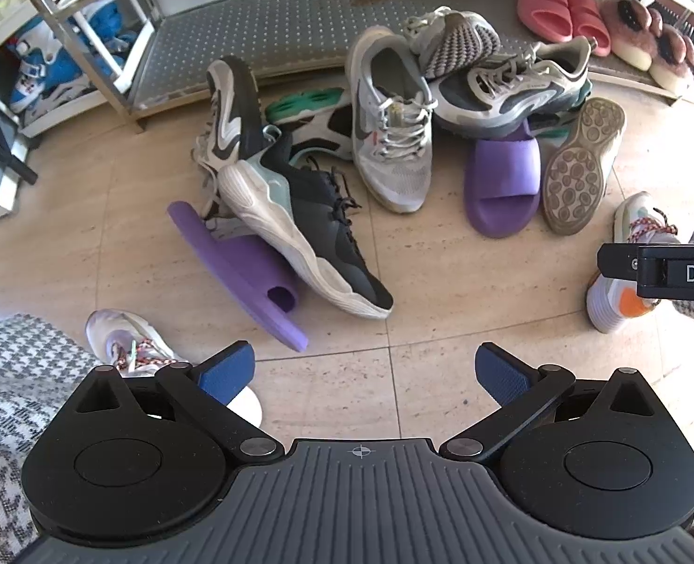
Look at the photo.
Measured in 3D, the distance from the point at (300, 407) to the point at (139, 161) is forty-six centimetres.
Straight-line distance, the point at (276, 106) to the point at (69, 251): forty-three centimetres.
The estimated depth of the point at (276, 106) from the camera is forty centimetres.
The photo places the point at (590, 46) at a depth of thirty-one centimetres.
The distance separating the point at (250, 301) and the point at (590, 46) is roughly fifty-four centimetres.
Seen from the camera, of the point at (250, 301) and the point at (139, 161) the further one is the point at (139, 161).
